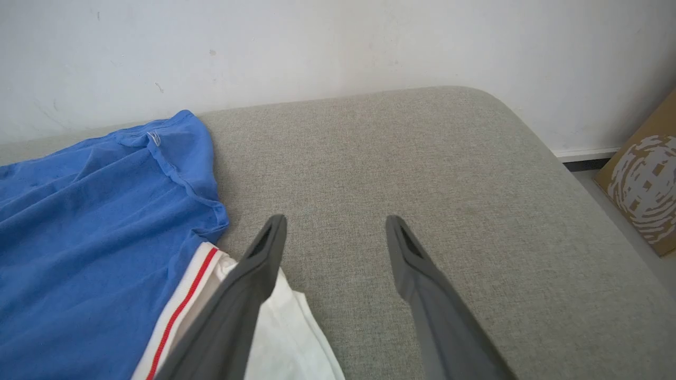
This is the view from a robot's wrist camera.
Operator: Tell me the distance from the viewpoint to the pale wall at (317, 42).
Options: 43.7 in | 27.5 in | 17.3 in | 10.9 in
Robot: 17.3 in
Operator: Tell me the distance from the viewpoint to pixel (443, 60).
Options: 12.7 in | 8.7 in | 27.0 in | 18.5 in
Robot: 18.5 in
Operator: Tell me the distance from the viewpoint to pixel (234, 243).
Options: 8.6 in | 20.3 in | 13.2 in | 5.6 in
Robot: 8.6 in
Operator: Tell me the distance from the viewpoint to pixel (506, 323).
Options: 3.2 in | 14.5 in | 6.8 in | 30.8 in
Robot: 6.8 in
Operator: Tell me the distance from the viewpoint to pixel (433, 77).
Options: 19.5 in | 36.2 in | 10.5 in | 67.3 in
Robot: 19.5 in
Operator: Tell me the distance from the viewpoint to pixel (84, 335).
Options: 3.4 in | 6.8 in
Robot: 6.8 in
